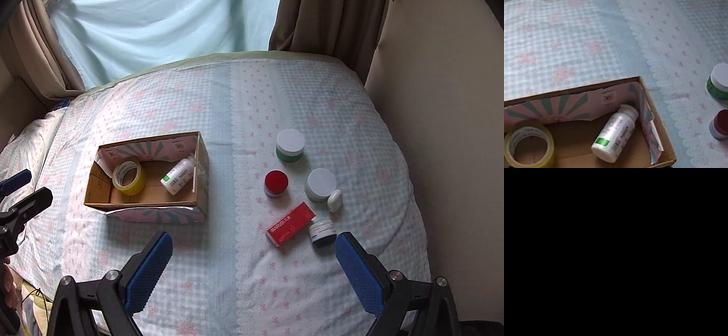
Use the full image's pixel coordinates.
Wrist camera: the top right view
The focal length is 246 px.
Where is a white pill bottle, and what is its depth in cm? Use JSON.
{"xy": [615, 134], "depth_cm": 42.3}
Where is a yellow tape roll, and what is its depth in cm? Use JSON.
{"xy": [529, 150], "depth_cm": 44.1}
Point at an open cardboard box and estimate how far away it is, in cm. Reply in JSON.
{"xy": [666, 152], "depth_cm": 36.9}
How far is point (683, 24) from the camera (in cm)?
66.1
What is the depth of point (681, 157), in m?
0.460
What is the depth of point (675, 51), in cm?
60.2
